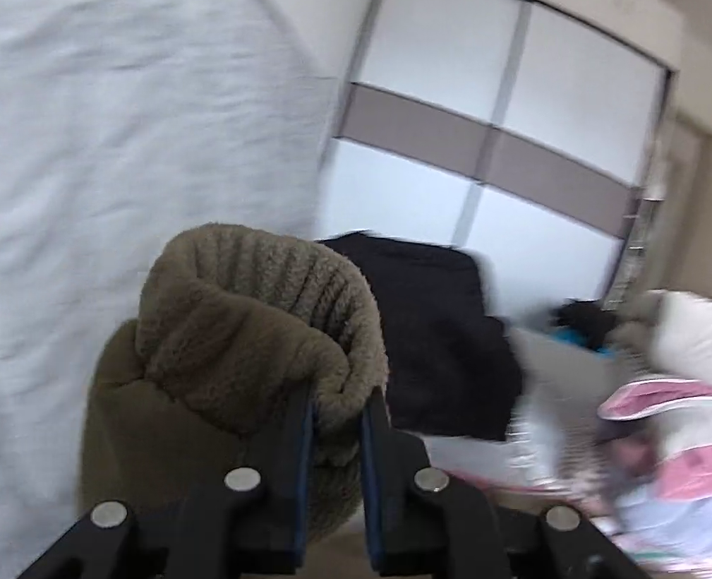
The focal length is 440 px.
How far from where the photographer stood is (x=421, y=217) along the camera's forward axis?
2066 mm

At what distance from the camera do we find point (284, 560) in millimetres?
62

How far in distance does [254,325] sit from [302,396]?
0.03m

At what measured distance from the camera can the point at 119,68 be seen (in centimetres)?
32.8

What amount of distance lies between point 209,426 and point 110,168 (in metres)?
0.33

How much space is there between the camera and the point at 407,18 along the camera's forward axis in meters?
1.76

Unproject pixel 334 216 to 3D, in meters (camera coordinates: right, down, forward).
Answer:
(-0.103, -0.359, 2.112)

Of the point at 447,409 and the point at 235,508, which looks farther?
the point at 447,409

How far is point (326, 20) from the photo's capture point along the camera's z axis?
1.10m

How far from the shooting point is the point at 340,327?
0.13 meters

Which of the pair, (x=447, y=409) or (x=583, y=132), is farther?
(x=583, y=132)

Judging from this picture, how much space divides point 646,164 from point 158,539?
247.3cm

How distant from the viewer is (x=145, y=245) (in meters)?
0.42

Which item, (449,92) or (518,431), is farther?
(449,92)

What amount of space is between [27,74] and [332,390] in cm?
31.7

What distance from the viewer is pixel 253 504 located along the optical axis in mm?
70

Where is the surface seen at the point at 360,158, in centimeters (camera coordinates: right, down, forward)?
(2.3, -63.0, 202.4)

